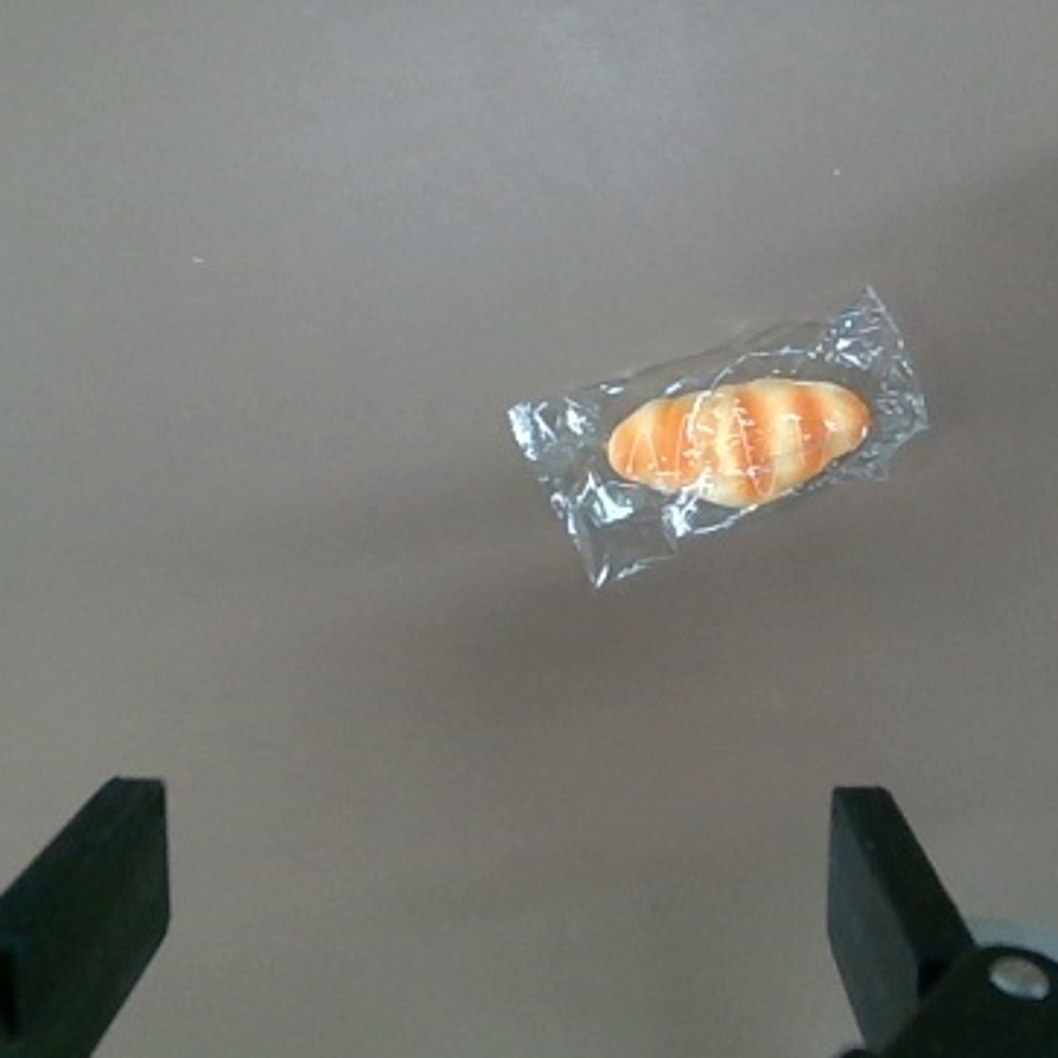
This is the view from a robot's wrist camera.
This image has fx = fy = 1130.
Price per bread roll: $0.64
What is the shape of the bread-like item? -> It is a rounded oval that tapers toward its ends.
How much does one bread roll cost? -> One bread roll costs $0.64.
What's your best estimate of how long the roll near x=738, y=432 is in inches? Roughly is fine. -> 5 inches
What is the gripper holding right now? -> Nothing
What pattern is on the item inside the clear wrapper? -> Orange and cream stripes
